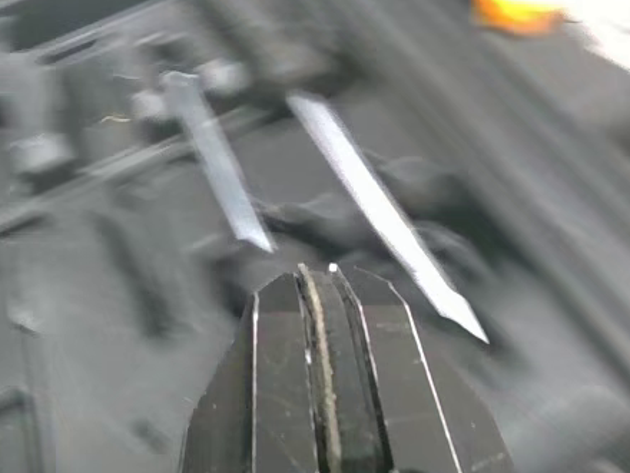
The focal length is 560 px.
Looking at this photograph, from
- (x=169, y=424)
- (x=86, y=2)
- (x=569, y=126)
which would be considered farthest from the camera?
(x=86, y=2)

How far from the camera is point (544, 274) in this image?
10.6 centimetres

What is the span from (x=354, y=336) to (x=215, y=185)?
7.2 centimetres

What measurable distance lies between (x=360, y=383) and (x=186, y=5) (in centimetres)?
14.8

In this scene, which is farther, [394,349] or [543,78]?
[543,78]

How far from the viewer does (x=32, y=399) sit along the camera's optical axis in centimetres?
11.8

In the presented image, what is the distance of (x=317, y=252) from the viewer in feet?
0.40

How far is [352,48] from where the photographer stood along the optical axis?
14.9 cm

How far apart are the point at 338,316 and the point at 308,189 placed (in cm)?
5.5

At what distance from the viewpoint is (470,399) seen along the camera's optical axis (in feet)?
0.23

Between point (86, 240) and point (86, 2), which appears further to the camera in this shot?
point (86, 2)

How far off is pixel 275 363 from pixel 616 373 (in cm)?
6.1

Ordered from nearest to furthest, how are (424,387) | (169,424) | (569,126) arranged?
(424,387)
(169,424)
(569,126)

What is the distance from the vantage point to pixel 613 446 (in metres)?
0.09

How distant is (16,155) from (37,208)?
20 mm

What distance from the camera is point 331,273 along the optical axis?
9.6cm

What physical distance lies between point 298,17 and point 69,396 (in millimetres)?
116

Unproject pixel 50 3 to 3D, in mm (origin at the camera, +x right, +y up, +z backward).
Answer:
(-90, 79, -185)

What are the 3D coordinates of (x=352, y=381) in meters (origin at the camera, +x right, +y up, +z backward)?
(0.005, -0.018, -0.069)

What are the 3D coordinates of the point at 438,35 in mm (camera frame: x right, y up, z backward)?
(31, 51, -143)

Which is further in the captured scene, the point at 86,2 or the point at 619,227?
the point at 86,2

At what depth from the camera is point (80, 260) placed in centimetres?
12.8

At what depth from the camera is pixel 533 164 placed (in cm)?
11.7
